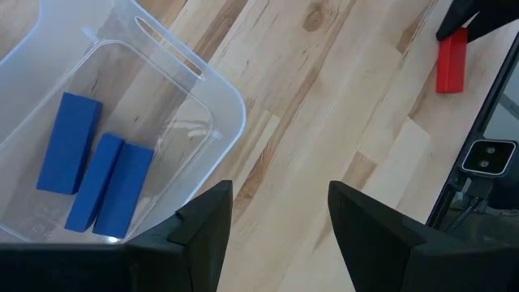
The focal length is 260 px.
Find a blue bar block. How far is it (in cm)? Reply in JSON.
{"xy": [135, 155], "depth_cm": 21.1}
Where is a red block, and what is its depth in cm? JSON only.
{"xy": [449, 81], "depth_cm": 31.1}
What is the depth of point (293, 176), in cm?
27.4
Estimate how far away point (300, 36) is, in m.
0.270
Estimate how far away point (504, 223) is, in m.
0.303
